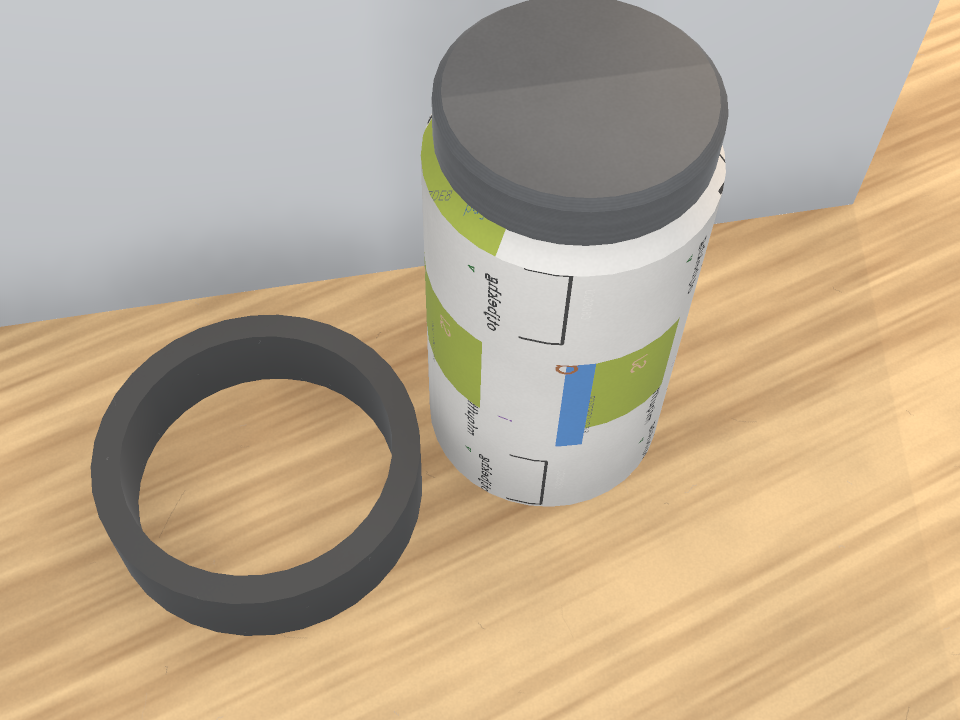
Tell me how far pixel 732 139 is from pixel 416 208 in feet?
0.334

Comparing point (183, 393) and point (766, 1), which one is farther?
point (183, 393)

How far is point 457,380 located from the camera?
31.7 centimetres

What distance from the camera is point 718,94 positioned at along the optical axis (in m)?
0.260

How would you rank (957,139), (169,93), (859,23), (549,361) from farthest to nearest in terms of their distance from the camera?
(957,139), (859,23), (169,93), (549,361)

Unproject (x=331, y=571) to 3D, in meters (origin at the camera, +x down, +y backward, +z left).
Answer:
(0.056, -0.322, 0.039)

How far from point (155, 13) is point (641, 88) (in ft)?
0.407

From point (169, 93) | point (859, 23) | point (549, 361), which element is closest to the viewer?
point (549, 361)

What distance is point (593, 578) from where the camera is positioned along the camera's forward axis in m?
0.348

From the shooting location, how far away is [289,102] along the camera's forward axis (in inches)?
13.11

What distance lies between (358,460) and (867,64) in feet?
0.637

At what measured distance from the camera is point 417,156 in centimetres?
36.1

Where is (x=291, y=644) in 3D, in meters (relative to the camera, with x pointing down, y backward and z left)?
(0.079, -0.336, 0.052)

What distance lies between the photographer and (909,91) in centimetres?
45.4

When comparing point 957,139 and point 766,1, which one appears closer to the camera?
point 766,1

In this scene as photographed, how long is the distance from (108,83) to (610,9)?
13.3cm

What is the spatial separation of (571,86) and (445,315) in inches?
2.64

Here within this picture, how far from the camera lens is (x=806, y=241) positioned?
0.415 meters

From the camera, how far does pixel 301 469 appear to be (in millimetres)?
365

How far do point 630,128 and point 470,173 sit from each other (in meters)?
0.035

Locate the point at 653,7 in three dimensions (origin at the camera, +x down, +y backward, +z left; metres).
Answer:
(-0.096, -0.329, -0.047)

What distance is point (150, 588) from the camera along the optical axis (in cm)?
33.1
